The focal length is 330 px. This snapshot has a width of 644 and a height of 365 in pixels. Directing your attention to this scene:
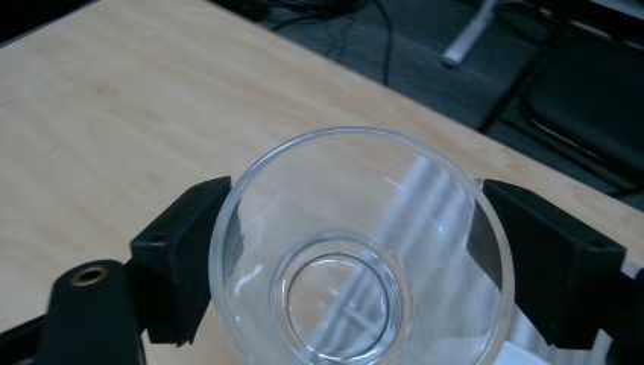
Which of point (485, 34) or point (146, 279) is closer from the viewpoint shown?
point (146, 279)

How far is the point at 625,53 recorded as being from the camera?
0.759m

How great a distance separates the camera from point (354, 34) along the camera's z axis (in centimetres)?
147.7

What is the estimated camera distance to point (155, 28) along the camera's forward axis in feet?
1.425

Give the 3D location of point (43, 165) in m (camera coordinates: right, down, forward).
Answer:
(-0.264, -0.016, 0.311)

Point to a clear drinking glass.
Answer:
[357,251]

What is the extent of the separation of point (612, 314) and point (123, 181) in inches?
13.61

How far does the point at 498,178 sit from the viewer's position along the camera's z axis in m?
0.348

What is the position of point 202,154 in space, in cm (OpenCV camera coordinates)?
(-12.0, -2.8, 33.3)

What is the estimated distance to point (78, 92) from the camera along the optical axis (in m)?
0.363

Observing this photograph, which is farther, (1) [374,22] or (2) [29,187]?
(1) [374,22]

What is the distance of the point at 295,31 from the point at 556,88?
1.086m

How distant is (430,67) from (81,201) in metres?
1.386

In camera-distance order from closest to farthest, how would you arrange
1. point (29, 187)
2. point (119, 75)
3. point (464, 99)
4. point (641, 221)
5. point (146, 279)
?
1. point (146, 279)
2. point (29, 187)
3. point (641, 221)
4. point (119, 75)
5. point (464, 99)

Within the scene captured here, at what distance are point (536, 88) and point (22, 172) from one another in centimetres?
83.2

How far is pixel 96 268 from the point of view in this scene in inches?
2.52

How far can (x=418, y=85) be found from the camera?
1.328 m

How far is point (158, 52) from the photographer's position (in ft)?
1.340
